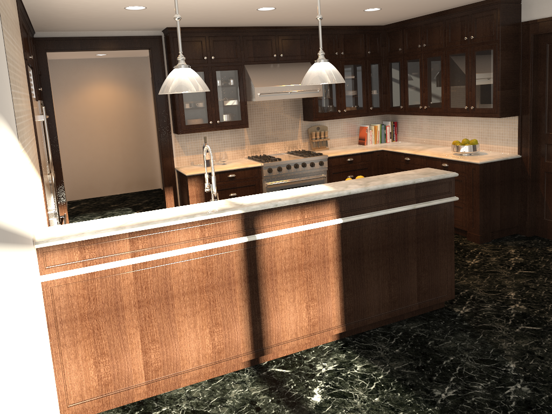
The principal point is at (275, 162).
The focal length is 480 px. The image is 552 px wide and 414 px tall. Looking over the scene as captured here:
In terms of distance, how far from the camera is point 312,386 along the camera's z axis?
9.46 ft

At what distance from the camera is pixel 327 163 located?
20.3 ft

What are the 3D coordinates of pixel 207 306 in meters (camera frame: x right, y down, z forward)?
(-0.42, 0.88, 2.89)

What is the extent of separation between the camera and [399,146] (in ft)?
21.7

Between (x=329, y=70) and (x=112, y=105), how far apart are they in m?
6.73

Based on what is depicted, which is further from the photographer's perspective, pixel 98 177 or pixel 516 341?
pixel 98 177

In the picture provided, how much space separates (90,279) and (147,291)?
12.8 inches

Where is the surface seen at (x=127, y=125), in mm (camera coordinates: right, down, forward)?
(-2855, -695, 9149)

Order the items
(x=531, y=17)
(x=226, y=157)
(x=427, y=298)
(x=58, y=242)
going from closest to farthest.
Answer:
(x=58, y=242)
(x=427, y=298)
(x=531, y=17)
(x=226, y=157)

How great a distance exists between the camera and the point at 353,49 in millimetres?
6570

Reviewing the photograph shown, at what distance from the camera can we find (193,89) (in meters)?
2.84

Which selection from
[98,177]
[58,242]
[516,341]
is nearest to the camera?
[58,242]

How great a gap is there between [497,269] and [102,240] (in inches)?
142

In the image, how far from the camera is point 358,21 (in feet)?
20.2

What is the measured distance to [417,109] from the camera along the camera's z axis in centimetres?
628

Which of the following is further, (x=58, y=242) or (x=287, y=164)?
(x=287, y=164)

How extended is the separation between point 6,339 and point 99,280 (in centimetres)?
131

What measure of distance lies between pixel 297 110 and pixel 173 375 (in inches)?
173

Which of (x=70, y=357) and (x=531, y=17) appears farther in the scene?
(x=531, y=17)

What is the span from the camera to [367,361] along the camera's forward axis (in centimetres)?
310

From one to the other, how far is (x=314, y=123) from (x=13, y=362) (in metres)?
5.65

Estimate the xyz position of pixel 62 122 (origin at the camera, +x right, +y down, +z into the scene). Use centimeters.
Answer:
(-390, -73, 868)

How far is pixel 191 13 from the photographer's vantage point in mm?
4686
